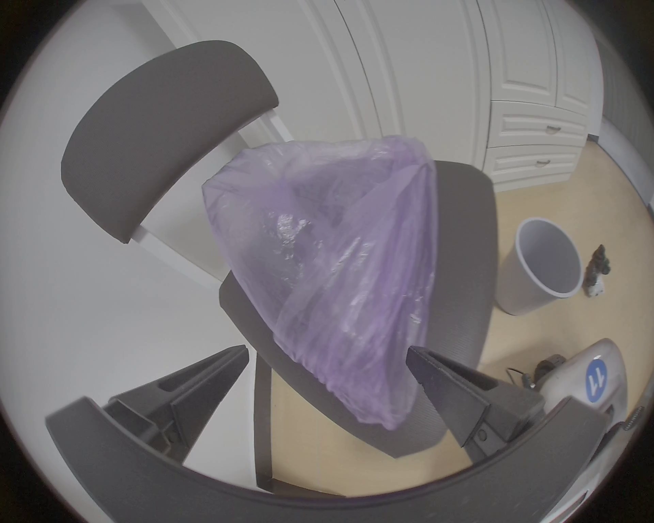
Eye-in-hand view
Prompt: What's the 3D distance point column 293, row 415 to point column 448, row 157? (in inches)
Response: 43.1

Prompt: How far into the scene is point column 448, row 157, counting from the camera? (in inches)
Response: 19.6

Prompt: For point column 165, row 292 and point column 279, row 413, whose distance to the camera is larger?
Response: point column 279, row 413

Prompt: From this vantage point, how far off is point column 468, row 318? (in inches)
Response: 5.1

